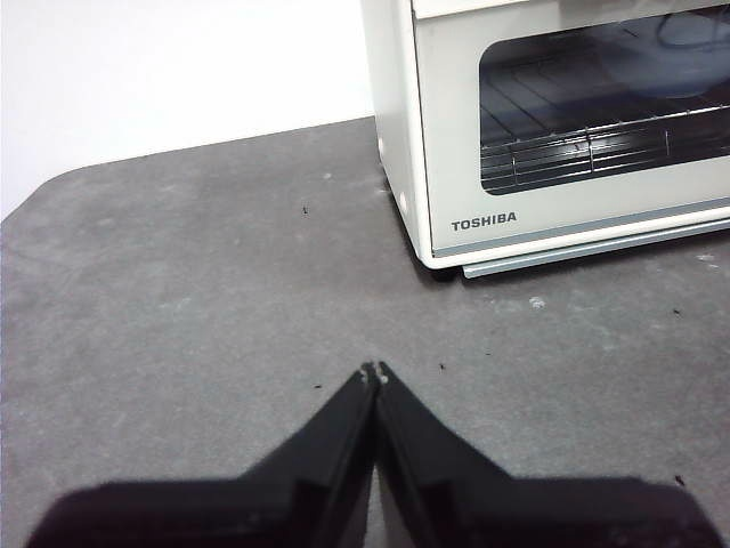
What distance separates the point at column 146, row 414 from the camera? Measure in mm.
about 297 mm
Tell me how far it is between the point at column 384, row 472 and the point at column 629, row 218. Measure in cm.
about 29.0 cm
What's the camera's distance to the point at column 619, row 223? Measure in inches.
about 13.2 in
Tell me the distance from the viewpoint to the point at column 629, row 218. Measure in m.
about 0.335 m
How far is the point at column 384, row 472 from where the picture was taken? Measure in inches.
about 4.2 in
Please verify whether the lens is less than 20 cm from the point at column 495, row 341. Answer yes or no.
no
